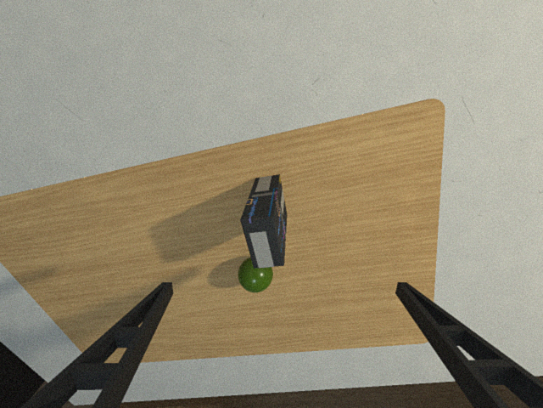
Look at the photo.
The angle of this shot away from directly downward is 28°.
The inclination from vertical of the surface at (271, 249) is 90°.
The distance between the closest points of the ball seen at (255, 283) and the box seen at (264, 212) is 0.033 m.
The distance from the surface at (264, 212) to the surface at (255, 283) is 0.083 m.
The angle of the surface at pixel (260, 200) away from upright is 0°.
